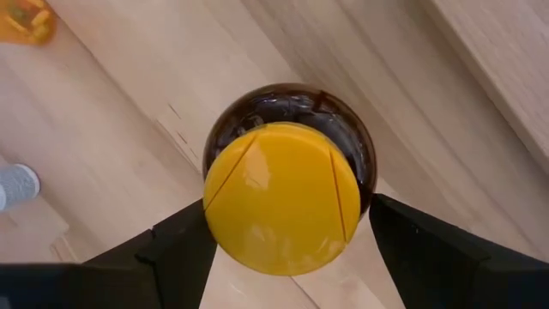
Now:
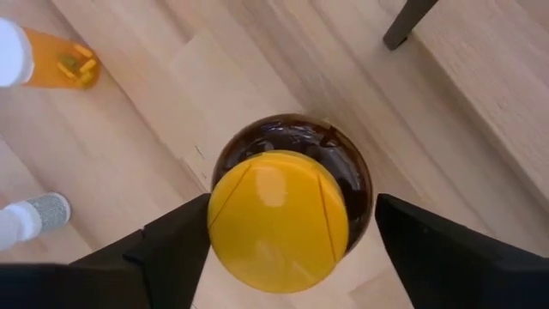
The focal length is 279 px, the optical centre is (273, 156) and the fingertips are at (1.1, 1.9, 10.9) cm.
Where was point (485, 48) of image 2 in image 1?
out of view
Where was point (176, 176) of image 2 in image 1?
[151, 138]
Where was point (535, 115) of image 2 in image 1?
[534, 57]
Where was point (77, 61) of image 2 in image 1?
[27, 12]
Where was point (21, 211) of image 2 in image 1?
out of view
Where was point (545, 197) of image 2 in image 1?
[545, 156]
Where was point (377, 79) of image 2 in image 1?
[366, 27]
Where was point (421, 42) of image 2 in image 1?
out of view
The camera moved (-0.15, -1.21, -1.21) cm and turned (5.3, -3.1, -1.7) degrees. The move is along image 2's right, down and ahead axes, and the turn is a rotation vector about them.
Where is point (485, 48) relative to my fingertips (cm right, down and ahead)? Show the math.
In image 1: out of view, so can't triangulate
Estimated depth ≈ 14.8 cm
Right of the camera ≈ 11.4 cm
Down from the camera ≈ -5.8 cm
From the fingertips = (right, down, depth) - fingertips = (11.4, -5.8, 14.8) - (1.1, 1.9, 10.9) = (10.3, -7.7, 3.9) cm
Between the fingers? no
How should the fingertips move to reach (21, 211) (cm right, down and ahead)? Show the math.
In image 1: out of view, so can't triangulate
Estimated depth ≈ 23.6 cm
Right of the camera ≈ -21.5 cm
Down from the camera ≈ 4.7 cm
From the fingertips = (right, down, depth) - fingertips = (-21.5, 4.7, 23.6) - (1.1, 1.9, 10.9) = (-22.6, 2.8, 12.7) cm
Between the fingers? no
